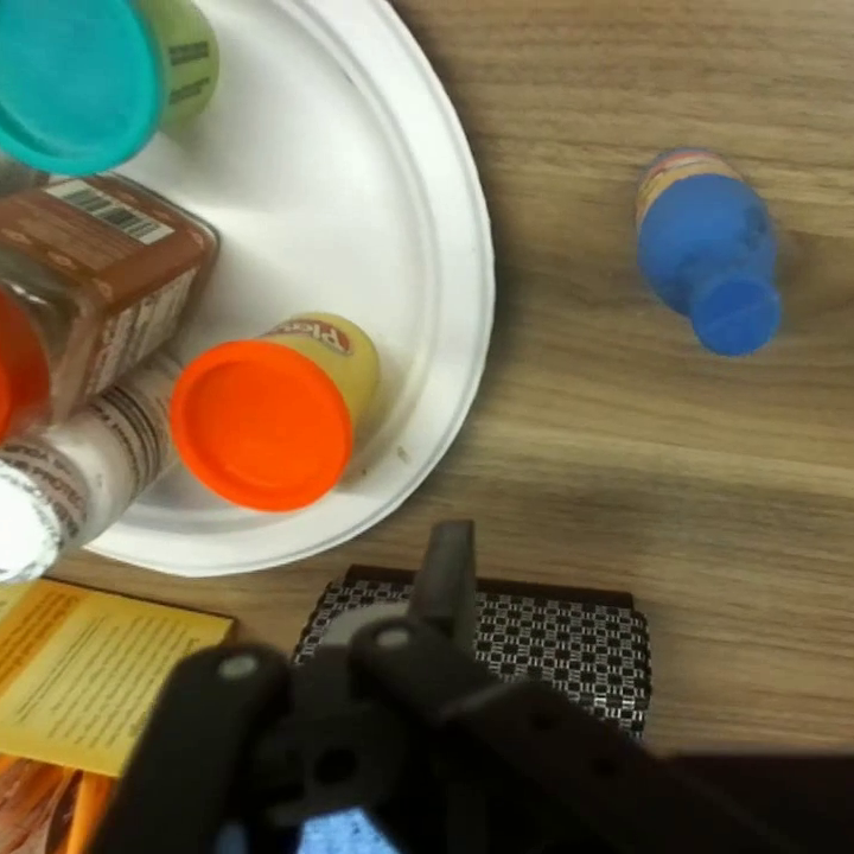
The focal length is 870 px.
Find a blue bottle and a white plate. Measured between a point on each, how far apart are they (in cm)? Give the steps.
Blue bottle: at (708, 241), depth: about 18.3 cm
White plate: at (318, 164), depth: about 26.5 cm
Gap in the image plane: about 11.2 cm
Depth gap = 26.5 - 18.3 = 8.2 cm
Total distance = sqrt(gap in the image plane^2 + depth gap^2) = sqrt(11.2^2 + 8.2^2) = 13.9 cm
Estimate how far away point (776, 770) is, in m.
0.093
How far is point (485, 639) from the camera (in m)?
0.289
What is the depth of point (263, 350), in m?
0.237
